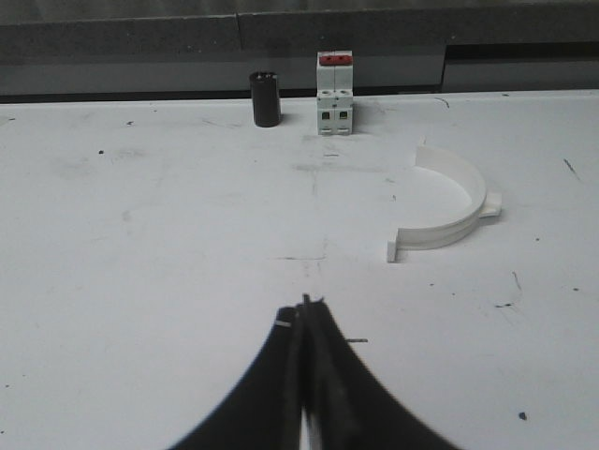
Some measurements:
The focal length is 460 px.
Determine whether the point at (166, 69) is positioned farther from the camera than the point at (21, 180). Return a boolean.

True

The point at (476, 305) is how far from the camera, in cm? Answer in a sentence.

Relative to the camera, the point at (476, 305) sits at a depth of 29.3 cm.

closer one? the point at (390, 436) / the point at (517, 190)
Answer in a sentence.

When the point at (390, 436) and the point at (517, 190) are compared by distance to the camera, the closer is the point at (390, 436).

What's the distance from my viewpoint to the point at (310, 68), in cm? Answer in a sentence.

From the lens, the point at (310, 68) is about 53.3 cm away.

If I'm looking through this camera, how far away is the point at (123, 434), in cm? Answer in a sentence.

Looking through the camera, the point at (123, 434) is about 23.9 cm away.

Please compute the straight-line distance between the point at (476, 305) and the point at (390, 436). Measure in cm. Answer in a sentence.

The vector from the point at (476, 305) to the point at (390, 436) has a length of 25.2 cm.

